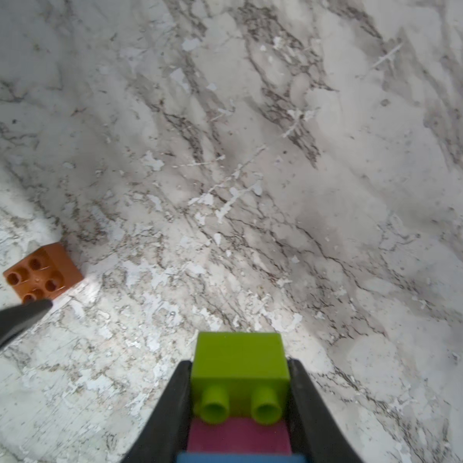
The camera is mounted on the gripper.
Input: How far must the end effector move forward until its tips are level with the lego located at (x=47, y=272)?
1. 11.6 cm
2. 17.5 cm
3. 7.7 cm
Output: 3.
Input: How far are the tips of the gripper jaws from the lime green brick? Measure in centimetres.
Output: 1.8 cm
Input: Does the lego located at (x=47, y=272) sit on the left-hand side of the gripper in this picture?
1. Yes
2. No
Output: 1.
